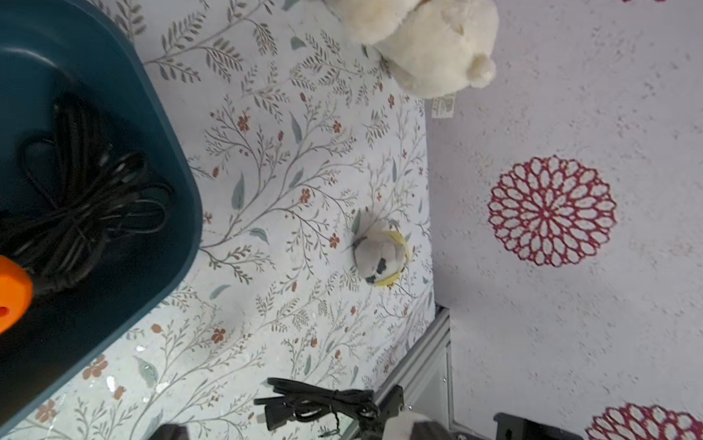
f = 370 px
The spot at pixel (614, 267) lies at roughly 23.4 in from the camera.
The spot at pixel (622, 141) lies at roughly 21.4 in from the camera.
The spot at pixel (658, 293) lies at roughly 22.6 in from the camera.
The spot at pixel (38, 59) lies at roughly 7.8 in from the camera.
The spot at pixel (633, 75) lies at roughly 20.3 in from the camera.
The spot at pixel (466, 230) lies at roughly 28.0 in from the camera.
